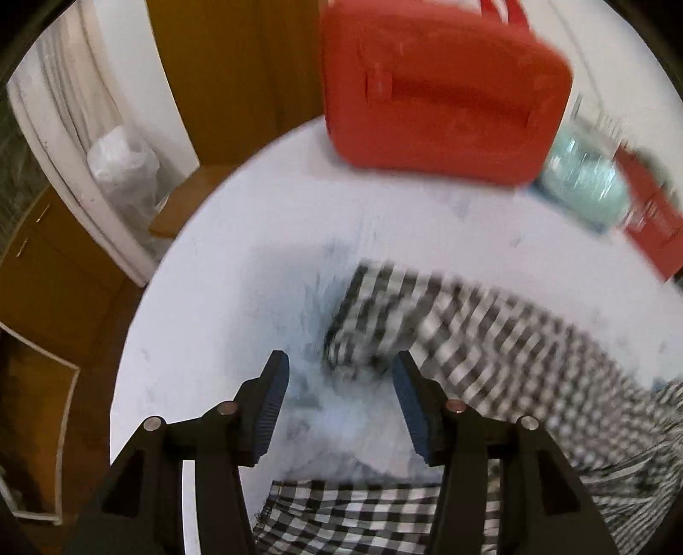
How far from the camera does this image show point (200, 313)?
0.708 feet

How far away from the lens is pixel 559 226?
0.254 meters

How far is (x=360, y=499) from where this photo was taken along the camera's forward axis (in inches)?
5.43

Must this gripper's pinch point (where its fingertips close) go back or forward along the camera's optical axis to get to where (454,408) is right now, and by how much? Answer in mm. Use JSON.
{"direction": "back", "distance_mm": 56}

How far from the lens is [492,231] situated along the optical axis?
0.816 feet

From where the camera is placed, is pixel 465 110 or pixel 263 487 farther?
pixel 465 110

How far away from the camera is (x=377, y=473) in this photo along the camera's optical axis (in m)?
0.148

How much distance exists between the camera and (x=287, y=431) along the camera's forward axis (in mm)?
166

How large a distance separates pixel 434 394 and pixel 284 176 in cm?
30.2

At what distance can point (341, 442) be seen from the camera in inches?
6.33

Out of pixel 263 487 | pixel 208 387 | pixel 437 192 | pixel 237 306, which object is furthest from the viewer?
pixel 437 192

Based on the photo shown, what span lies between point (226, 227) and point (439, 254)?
22.3cm

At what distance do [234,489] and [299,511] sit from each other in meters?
0.136

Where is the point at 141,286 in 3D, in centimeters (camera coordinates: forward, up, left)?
(102.8, 1.4, 97.5)

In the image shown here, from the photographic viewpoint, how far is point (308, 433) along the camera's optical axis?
0.165 m

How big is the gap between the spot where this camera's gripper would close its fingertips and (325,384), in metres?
0.064

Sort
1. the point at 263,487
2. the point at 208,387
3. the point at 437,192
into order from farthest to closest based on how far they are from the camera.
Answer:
the point at 437,192, the point at 208,387, the point at 263,487

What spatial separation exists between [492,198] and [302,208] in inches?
9.11

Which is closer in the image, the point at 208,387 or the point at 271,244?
the point at 208,387

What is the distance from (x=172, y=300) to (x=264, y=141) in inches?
20.57

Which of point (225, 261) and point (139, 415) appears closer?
point (139, 415)

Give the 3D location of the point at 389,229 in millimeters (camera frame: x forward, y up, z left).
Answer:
(253, 60, -48)

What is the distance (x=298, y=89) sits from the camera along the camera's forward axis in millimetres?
443

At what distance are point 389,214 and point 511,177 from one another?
19.1 cm

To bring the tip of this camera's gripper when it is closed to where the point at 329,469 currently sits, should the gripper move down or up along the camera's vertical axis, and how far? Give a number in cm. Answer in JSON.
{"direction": "down", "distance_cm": 8.9}

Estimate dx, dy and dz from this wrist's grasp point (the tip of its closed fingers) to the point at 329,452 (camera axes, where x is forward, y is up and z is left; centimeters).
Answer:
(2.7, -7.7, 0.7)

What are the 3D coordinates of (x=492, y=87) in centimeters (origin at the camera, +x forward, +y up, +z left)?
(18.1, 21.2, -16.0)
